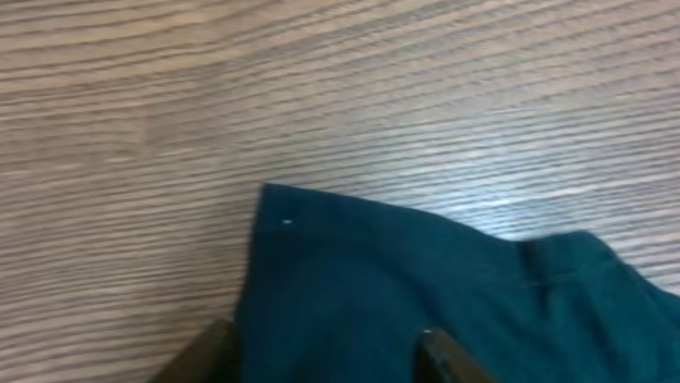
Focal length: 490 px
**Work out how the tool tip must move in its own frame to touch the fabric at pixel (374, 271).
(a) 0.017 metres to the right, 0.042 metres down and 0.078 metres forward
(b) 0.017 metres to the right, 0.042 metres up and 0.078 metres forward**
a

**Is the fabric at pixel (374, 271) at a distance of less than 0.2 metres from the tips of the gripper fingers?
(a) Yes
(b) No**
a

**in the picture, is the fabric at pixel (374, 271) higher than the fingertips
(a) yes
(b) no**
a

